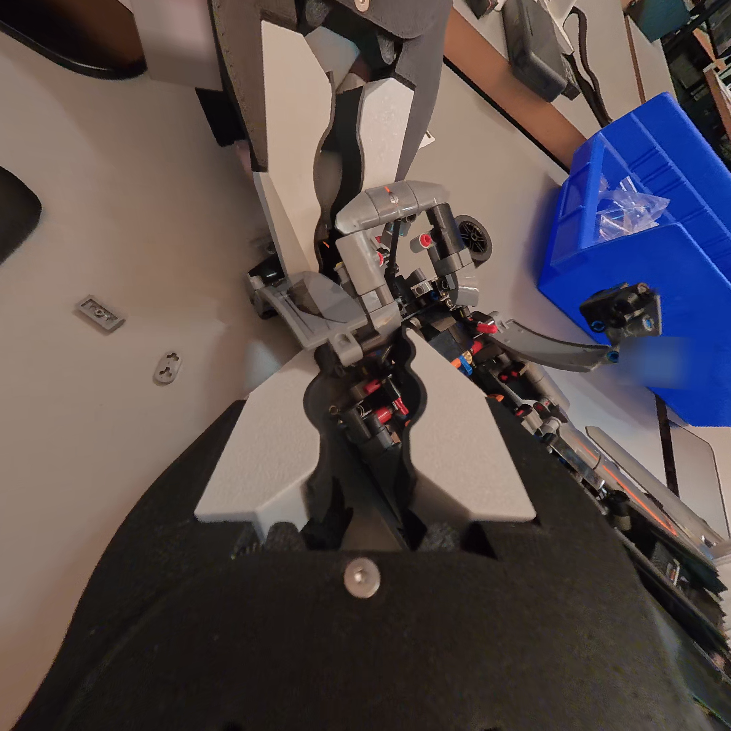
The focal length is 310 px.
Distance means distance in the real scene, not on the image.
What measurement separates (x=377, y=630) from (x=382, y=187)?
0.15 metres

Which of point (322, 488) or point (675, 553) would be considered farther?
point (675, 553)

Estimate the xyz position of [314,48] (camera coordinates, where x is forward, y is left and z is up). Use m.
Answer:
(0.118, 0.020, 0.122)

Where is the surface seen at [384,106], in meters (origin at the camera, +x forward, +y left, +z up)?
(0.127, -0.008, 0.107)

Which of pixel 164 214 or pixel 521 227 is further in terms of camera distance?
pixel 521 227

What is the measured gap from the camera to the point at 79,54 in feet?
0.52

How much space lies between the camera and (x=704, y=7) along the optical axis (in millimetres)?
929

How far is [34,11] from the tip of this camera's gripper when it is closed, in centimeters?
23.1

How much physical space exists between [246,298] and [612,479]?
0.20 metres

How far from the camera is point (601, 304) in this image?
13.3 cm

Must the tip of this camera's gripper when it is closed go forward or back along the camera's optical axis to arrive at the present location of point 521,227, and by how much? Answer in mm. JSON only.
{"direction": "forward", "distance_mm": 158}

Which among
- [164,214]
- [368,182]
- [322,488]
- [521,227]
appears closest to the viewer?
[322,488]

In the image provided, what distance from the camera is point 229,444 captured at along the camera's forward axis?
0.08 m

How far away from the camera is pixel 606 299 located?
0.424 feet

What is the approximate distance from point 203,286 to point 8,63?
0.446 ft

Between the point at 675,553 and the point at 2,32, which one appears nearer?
the point at 675,553

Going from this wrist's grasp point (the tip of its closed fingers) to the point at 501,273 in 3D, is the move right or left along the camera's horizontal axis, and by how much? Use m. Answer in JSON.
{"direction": "right", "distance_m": 0.122}

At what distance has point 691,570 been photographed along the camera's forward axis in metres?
0.12

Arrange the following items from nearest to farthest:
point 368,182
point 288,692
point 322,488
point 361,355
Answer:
point 288,692 < point 322,488 < point 361,355 < point 368,182

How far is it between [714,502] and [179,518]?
0.51 m

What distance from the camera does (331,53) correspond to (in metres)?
0.12

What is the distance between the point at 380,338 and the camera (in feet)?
0.43

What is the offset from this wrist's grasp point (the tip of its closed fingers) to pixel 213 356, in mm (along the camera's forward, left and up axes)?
(0, 76, -11)

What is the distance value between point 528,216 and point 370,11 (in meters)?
0.28

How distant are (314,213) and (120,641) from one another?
0.14 meters

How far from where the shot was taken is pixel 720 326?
9.38 inches

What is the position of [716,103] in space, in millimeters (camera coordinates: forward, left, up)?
(1777, -2033, 1517)
